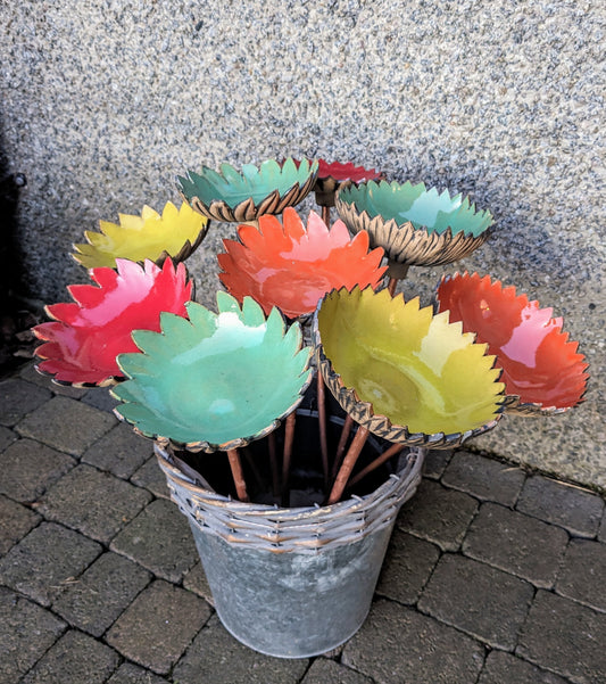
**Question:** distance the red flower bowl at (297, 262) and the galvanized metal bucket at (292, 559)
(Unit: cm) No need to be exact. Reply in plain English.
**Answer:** The red flower bowl at (297, 262) and the galvanized metal bucket at (292, 559) sit about 33 cm from each other.

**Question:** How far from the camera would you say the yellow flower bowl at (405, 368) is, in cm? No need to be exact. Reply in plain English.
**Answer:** The yellow flower bowl at (405, 368) appears at a camera distance of 97 cm.

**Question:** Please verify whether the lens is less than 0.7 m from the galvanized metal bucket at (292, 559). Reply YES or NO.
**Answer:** NO

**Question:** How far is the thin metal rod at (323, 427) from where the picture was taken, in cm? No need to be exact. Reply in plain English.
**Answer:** The z-distance from the camera to the thin metal rod at (323, 427) is 110 cm.

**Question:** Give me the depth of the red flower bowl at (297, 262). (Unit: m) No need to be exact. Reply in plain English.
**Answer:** Seen from the camera, the red flower bowl at (297, 262) lies at a depth of 1.05 m.

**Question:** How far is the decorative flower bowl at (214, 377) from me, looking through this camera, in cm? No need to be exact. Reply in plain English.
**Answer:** The decorative flower bowl at (214, 377) appears at a camera distance of 96 cm.

